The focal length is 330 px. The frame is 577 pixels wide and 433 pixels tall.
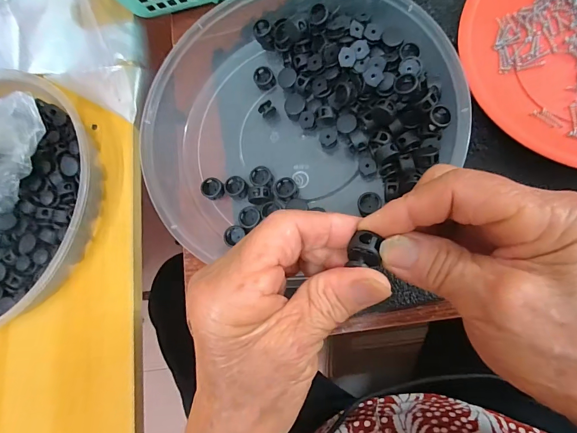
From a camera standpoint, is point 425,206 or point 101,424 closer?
point 425,206

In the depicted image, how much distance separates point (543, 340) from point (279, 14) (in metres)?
0.339

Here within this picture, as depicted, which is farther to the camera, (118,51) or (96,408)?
(118,51)

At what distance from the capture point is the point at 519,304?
109mm

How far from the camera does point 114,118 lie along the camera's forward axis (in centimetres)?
33.7

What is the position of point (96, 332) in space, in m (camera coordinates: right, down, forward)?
(-0.160, 0.098, 0.298)

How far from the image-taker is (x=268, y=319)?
5.16 inches

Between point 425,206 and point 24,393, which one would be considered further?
point 24,393

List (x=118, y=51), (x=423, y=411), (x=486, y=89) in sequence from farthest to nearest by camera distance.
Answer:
(x=118, y=51) → (x=423, y=411) → (x=486, y=89)

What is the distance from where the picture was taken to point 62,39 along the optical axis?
359mm

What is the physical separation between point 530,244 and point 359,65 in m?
0.184

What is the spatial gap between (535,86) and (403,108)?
102mm

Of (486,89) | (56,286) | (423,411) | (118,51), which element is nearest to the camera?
(486,89)

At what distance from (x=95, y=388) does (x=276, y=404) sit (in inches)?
9.02

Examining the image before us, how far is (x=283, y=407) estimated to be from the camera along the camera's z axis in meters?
0.131

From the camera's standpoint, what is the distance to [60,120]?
0.332 m

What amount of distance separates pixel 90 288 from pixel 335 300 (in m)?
0.247

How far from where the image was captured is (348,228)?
0.154 meters

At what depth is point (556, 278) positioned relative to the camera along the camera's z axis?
0.359 ft

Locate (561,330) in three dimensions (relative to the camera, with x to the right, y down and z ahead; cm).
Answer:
(9.7, 4.0, 10.8)

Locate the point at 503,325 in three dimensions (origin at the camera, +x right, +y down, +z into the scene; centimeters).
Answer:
(7.7, 3.9, 11.1)

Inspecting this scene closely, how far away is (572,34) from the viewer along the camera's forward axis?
228mm

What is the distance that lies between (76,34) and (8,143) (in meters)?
0.144
